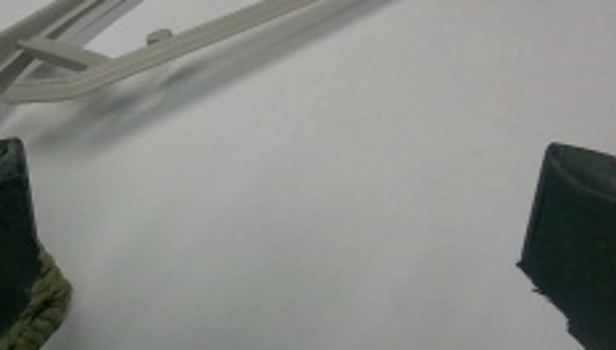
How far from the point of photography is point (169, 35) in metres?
0.24

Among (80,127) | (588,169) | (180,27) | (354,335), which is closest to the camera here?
(588,169)

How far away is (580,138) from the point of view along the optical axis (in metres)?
0.19

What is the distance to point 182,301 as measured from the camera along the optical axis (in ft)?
0.49

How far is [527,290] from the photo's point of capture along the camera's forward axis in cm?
15.2

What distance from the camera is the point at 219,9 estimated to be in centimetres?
25.3

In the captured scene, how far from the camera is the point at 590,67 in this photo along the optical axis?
0.702 feet

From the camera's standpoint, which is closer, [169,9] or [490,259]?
[490,259]

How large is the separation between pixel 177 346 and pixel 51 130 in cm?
10.5

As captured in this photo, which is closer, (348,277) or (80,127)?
(348,277)

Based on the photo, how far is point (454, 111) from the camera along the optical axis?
20.0cm

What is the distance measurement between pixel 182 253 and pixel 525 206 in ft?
0.33

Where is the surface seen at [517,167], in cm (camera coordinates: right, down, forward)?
(6.3, -0.2, 18.1)

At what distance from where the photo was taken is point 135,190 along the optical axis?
17.9 centimetres

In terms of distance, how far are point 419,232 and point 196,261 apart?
6.4 centimetres

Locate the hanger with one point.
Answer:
(230, 27)

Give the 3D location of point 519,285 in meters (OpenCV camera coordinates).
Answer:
(0.054, 0.029, 0.153)

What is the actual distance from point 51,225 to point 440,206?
0.390 feet
